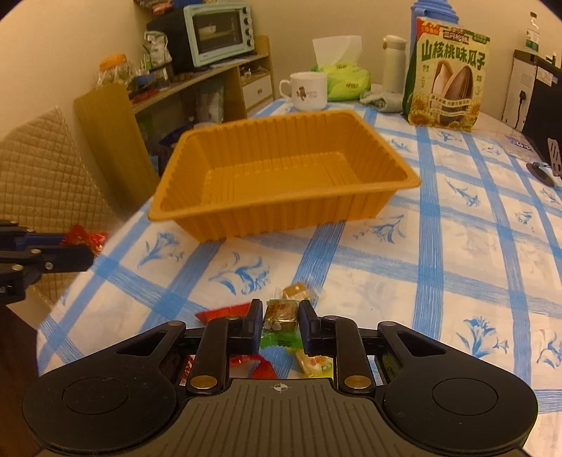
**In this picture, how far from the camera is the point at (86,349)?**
0.204 meters

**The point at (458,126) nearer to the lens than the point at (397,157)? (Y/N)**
N

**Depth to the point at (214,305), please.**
0.236 meters

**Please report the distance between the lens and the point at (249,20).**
0.970 meters

